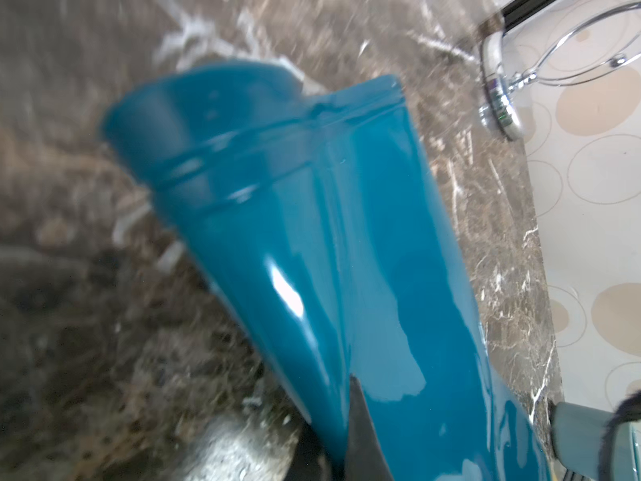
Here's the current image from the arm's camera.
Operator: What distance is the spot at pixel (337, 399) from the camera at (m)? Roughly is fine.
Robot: I'd estimate 0.08 metres.
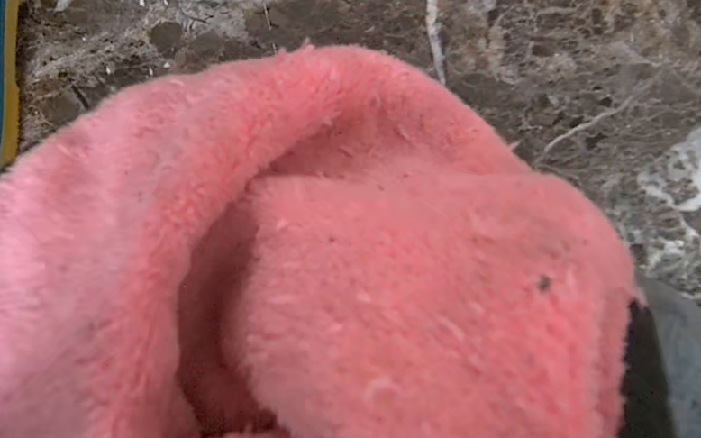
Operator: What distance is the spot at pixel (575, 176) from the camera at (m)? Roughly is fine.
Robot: I'd estimate 0.24 metres.
